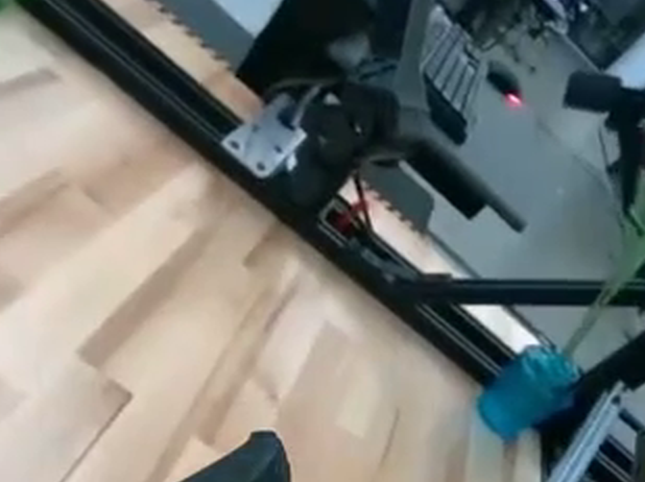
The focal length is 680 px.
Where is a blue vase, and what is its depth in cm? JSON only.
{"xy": [529, 391], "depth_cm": 67.2}
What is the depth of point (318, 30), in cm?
85.9
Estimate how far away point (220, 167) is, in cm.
63.1
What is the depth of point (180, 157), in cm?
60.2
